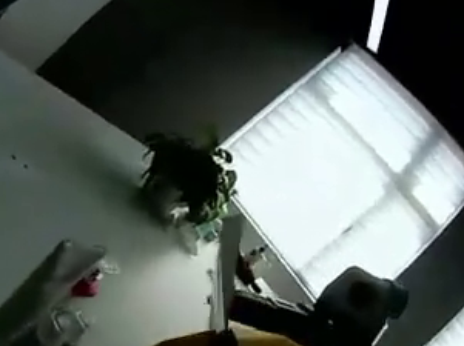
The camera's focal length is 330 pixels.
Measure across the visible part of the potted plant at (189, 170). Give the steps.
True size ~ 30.6 cm
Edge pixels: (188, 221), (190, 140)
Size in pixels = sqrt((190 - 188)**2 + (221 - 140)**2) = 81 px
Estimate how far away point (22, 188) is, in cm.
55.0
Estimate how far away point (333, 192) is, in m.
2.480
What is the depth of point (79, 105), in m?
1.292
